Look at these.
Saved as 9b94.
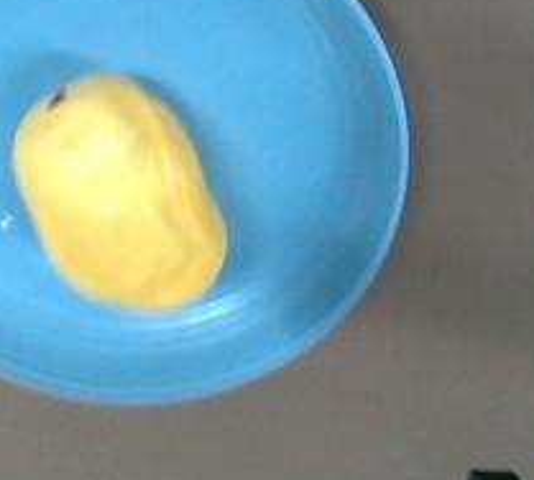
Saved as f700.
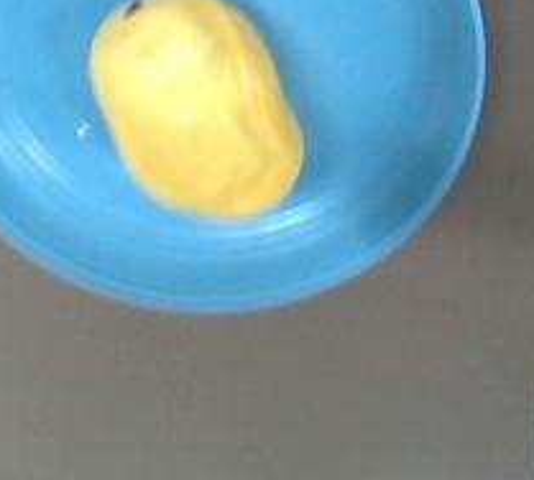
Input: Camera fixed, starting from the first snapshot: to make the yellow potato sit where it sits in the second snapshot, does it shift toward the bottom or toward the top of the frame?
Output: toward the top
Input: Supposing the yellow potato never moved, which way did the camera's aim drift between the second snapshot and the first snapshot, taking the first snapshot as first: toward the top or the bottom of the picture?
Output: the bottom
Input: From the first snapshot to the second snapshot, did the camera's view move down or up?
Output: down
